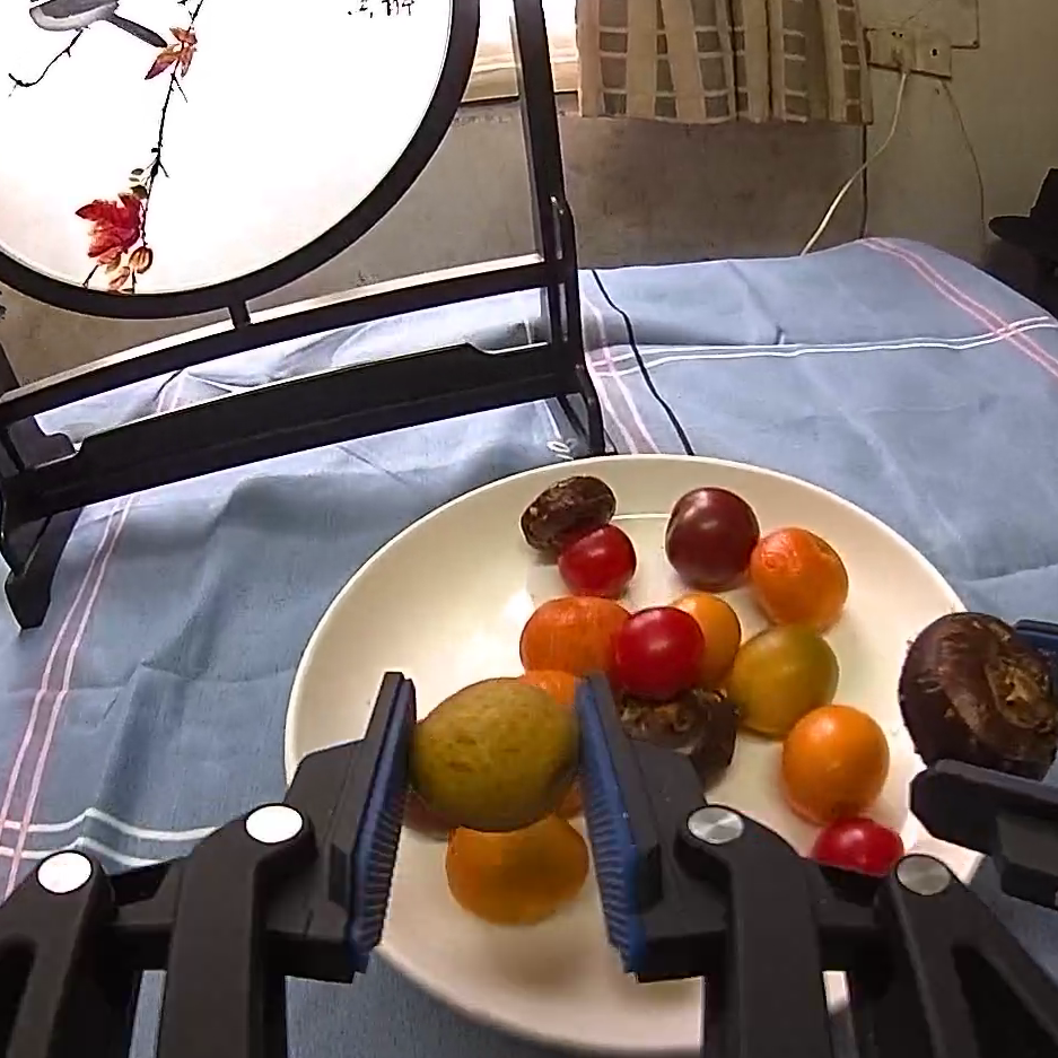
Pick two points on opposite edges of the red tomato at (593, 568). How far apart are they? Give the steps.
Actual size ≈ 3.2 cm
Edge pixels: (564, 581), (634, 551)
Size in the image = sqrt((634 - 564)^2 + (581 - 551)^2) = 76 px
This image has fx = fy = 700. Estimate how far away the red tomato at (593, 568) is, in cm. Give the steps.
Depth = focal length * actual size / size in the image = 700 * 3.2 / 76 = 29.5 cm
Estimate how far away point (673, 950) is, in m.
0.065
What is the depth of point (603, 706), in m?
0.108
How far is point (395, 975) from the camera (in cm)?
18.5
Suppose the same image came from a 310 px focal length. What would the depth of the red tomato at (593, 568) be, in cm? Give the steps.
Depth = focal length * actual size / size in the image = 310 * 3.2 / 76 = 13.1 cm
